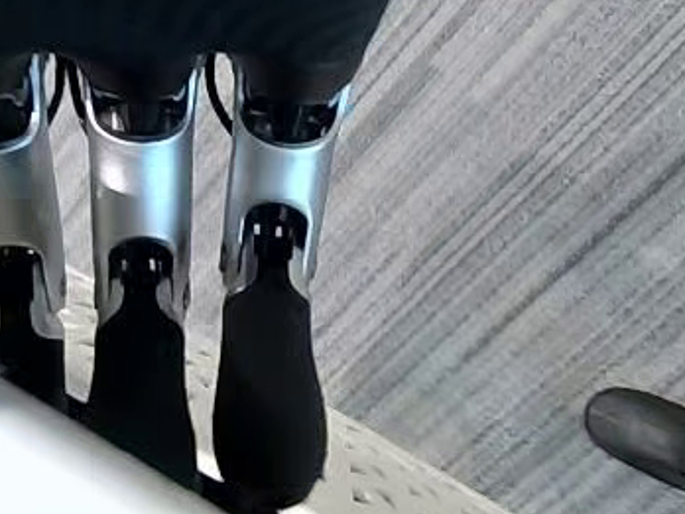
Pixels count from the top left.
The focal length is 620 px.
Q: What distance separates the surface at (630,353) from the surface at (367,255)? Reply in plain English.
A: From the surface at (630,353) to the surface at (367,255) it is 11.3 inches.
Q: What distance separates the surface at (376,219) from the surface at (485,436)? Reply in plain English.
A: From the surface at (376,219) to the surface at (485,436) it is 10.4 inches.
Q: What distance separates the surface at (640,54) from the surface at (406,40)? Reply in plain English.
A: From the surface at (640,54) to the surface at (406,40) it is 9.3 inches.
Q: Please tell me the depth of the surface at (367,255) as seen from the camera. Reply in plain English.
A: The camera is separated from the surface at (367,255) by 29.8 inches.
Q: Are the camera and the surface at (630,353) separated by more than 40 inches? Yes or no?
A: no
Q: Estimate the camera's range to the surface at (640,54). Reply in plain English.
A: Looking through the camera, the surface at (640,54) is about 24.5 inches away.
